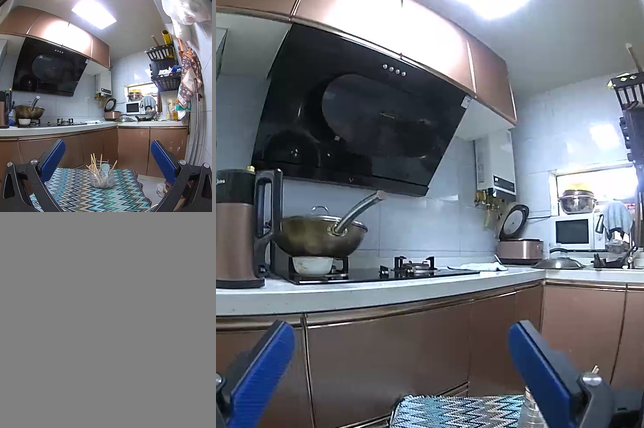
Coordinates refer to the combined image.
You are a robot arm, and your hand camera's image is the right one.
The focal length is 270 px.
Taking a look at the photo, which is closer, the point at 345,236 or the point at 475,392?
the point at 345,236

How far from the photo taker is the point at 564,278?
1.201 meters

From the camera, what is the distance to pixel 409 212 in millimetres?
1448

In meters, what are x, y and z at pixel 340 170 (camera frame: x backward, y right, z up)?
(-1.099, -0.373, 0.189)

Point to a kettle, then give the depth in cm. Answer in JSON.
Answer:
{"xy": [238, 229], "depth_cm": 46.4}

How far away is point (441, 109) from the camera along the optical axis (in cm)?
119.7

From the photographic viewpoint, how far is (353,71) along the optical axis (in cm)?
88.6

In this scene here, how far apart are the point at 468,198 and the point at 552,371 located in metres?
1.740

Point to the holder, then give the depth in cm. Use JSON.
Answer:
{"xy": [532, 418], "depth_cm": 43.1}

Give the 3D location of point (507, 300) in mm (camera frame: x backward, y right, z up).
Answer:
(-1029, 322, -341)

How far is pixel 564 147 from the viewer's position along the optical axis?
5.980ft

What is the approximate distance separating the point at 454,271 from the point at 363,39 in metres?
0.981

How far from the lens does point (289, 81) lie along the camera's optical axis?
773 mm

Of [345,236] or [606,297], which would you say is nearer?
[345,236]

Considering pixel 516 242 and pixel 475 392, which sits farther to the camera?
pixel 516 242

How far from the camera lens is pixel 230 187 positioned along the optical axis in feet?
1.519

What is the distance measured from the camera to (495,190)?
1794 millimetres

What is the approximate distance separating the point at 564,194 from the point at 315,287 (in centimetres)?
172.9

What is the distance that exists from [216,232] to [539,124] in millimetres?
2161
